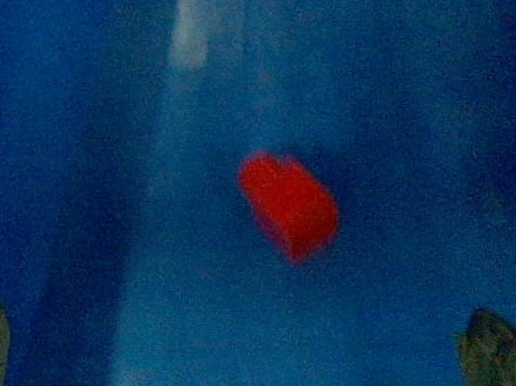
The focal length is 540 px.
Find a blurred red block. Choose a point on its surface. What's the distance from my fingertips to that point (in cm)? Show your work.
Where the fingertips would meet: at (231, 323), depth: about 10.1 cm
Blurred red block: at (288, 204), depth: about 28.8 cm
Forward = object depth - fingertip depth = 28.8 - 10.1 = 18.7 cm
Right of the fingertips: about 4.7 cm
Down from the fingertips: about -2.1 cm
Straight-line distance = sqrt(forward^2 + right^2 + down^2) = sqrt(18.7^2 + 4.7^2 + (-2.1)^2) = 19.4 cm
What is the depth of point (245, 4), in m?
0.444
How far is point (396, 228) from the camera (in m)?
0.306
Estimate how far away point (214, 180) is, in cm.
35.6
